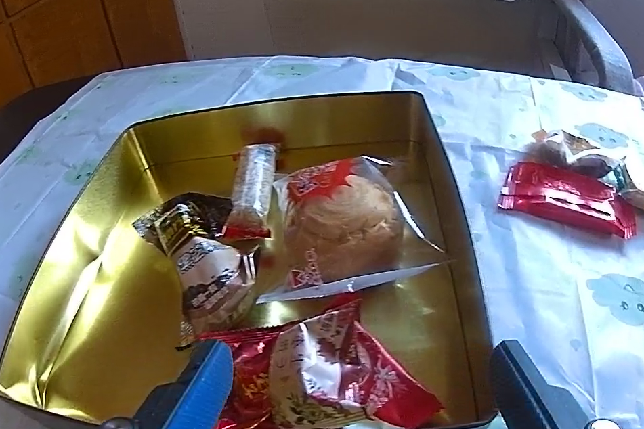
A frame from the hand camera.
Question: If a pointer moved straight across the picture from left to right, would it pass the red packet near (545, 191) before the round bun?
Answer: no

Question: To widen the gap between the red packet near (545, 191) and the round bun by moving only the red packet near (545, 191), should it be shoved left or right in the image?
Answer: right

